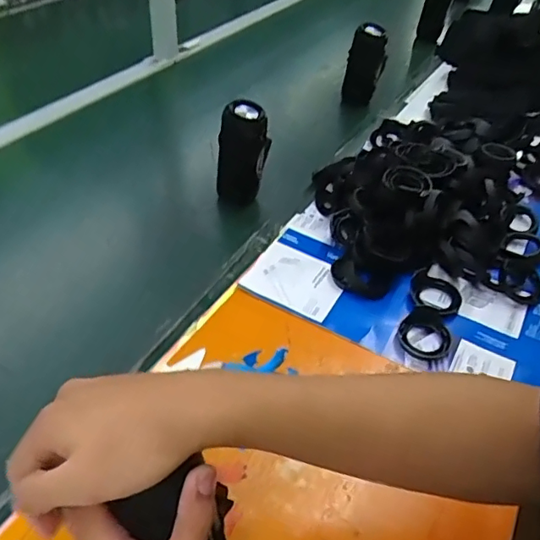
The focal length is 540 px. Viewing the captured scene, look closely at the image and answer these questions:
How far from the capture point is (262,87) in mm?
1263

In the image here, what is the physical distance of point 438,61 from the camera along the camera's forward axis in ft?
4.277

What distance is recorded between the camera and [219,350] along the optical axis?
1.965 ft

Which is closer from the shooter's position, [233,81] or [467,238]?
[467,238]

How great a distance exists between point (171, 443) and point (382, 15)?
2345mm

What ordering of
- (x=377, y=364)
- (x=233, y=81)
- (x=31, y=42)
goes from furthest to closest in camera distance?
(x=31, y=42) > (x=233, y=81) > (x=377, y=364)

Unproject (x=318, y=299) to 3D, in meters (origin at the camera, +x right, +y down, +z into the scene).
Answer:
(0.061, 0.037, 0.671)

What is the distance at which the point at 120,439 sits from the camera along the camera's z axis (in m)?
0.311

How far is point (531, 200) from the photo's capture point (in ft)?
2.768

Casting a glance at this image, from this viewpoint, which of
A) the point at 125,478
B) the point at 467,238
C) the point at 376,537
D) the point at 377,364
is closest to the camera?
the point at 125,478

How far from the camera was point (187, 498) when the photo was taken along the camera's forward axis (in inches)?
13.22

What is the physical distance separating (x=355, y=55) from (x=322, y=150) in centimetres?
21.0

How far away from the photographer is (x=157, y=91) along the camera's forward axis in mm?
1307

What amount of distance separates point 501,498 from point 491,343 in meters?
0.284

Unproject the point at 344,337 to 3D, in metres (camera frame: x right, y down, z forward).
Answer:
(0.088, 0.079, 0.630)

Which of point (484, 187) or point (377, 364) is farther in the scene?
point (484, 187)

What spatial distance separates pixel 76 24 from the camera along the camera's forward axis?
154.6 centimetres

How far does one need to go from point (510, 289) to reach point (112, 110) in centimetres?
108.8

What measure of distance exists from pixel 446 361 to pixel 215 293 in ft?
0.943

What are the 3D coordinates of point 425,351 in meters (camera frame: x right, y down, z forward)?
(0.177, 0.093, 0.611)

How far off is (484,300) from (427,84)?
578 millimetres

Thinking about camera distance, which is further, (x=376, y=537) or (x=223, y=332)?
(x=223, y=332)

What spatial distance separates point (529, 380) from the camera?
0.606 m
